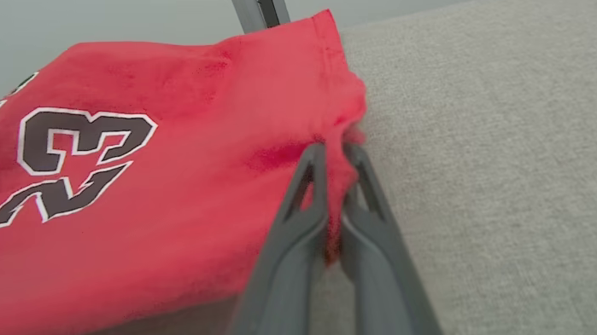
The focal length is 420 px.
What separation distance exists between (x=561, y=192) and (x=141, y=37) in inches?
26.18

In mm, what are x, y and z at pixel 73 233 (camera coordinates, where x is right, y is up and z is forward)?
(-104, -30, 206)

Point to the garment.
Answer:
[135, 232]

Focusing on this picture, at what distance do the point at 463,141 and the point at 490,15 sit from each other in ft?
0.52

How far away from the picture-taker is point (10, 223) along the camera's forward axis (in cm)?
23.3

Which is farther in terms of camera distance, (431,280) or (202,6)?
(202,6)

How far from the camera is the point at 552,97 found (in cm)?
20.3

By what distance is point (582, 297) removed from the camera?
13.1 cm

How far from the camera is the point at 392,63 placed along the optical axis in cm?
27.1

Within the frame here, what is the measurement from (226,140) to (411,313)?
0.595ft

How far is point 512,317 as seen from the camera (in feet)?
0.44

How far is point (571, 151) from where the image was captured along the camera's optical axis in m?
0.17

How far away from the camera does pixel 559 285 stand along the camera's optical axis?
5.33 inches

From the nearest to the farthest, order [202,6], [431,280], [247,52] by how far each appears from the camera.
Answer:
[431,280]
[247,52]
[202,6]

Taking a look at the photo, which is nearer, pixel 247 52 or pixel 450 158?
pixel 450 158

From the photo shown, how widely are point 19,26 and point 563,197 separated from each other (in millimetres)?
786

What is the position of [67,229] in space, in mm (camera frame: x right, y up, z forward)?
(-110, -29, 212)

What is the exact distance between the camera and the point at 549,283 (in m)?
0.14
